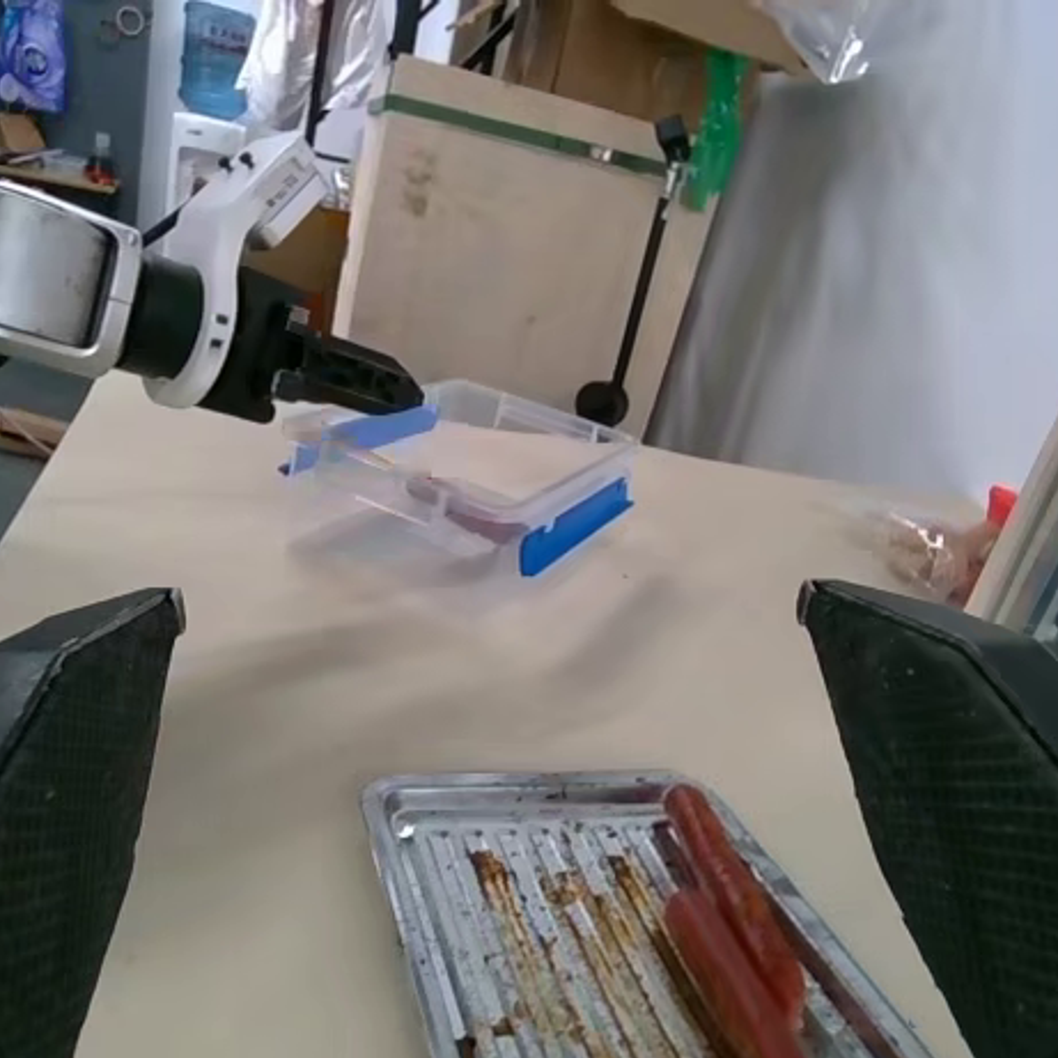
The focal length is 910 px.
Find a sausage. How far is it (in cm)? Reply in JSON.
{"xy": [730, 988], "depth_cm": 25.3}
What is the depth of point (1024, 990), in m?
0.065
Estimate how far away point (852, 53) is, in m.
1.085
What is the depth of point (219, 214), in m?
0.345
